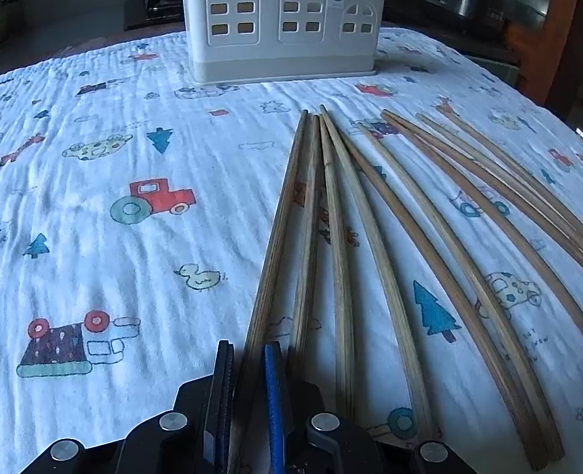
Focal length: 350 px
Which one is closer up, the white holder @ (x=281, y=17) or the surface at (x=437, y=227)?
Answer:
The surface at (x=437, y=227).
At what distance from the camera does the surface at (x=48, y=371) appear?
Answer:
10.7 cm.
How far off is the surface at (x=50, y=88) from whoever took this picture?
Answer:
30.1 cm.
Relative to the camera, is the surface at (x=530, y=271) nearer than the surface at (x=218, y=152)? Return a boolean.
Answer:
True
